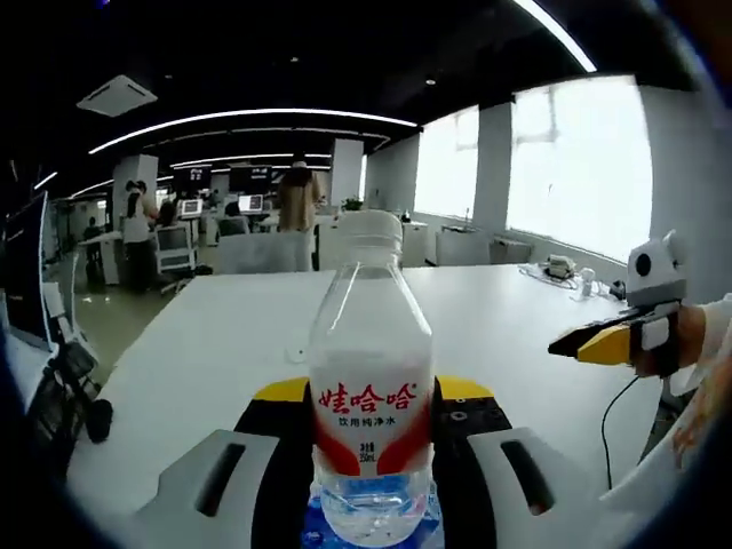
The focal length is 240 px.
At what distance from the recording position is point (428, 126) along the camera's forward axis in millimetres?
3980

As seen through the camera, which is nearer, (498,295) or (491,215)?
(498,295)

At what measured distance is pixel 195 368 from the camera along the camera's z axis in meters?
0.370

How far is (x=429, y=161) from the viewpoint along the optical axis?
4059 mm

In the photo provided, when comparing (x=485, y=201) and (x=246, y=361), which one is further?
(x=485, y=201)

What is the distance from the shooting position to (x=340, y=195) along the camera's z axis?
5.701m

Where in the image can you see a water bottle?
(371, 395)

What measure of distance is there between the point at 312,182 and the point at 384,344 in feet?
8.797

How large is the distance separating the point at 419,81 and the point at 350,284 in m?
3.782

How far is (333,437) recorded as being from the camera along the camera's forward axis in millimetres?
77

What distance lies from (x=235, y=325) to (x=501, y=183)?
304.4 centimetres

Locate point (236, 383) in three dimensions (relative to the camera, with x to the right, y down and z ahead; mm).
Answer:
(-256, 210, 365)

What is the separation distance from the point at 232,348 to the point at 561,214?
2725mm

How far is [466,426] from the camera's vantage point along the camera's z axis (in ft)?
0.203

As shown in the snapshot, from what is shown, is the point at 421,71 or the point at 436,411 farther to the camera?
the point at 421,71

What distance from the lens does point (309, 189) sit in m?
2.466

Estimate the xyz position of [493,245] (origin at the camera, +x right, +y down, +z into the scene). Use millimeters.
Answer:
(1240, -272, 2268)

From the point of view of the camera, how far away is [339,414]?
0.255ft
